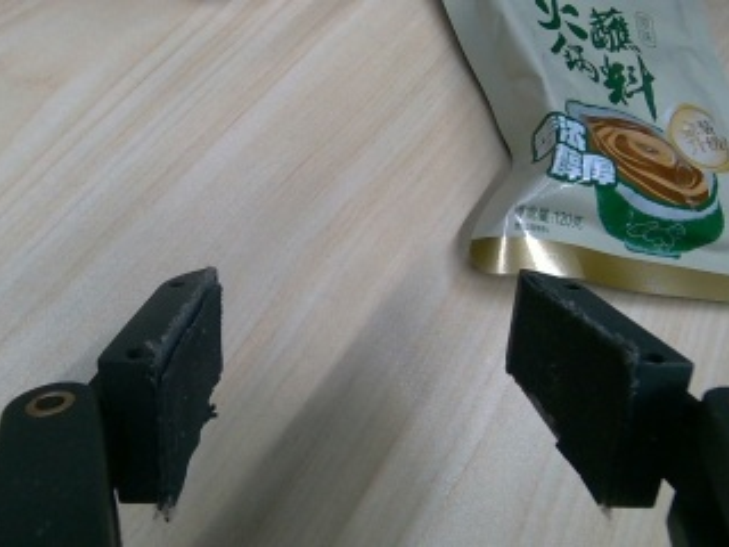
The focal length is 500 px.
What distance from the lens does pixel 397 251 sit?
0.148 m

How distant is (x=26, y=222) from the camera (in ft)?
0.410

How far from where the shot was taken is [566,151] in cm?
14.5

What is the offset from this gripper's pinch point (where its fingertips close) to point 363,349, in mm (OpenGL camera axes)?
(-1, -13, -21)

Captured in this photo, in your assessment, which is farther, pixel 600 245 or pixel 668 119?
pixel 668 119

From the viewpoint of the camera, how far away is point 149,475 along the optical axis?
6.7 centimetres

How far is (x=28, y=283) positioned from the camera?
119 millimetres

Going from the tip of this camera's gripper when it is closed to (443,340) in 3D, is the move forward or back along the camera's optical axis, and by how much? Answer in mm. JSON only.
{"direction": "forward", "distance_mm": 28}

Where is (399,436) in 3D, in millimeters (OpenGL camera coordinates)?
(9, -42, -129)

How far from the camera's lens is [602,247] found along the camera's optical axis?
0.499ft

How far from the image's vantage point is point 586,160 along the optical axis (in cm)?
14.8

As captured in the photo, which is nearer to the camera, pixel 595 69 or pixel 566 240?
pixel 566 240

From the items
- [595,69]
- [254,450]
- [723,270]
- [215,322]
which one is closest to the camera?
[215,322]

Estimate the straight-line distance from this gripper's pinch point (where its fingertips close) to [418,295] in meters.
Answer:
0.034

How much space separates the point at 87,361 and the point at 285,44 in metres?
0.120

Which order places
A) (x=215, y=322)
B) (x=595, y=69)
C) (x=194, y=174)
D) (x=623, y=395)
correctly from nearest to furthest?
1. (x=623, y=395)
2. (x=215, y=322)
3. (x=194, y=174)
4. (x=595, y=69)

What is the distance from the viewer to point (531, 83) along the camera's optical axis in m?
0.157

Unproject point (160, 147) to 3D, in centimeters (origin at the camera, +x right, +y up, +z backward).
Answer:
(-6.1, 3.8, -14.2)

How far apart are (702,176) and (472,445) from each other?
126mm

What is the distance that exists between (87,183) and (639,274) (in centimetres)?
16.4

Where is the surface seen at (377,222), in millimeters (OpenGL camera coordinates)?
(3, 15, -150)

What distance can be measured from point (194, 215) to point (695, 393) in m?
0.156

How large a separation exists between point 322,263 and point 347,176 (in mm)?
31

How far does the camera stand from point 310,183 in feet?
0.492

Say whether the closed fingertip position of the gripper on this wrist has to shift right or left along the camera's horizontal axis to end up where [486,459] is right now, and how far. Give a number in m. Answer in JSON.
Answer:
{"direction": "right", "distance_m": 0.032}

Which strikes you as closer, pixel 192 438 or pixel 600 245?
pixel 192 438

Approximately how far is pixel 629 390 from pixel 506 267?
75 mm
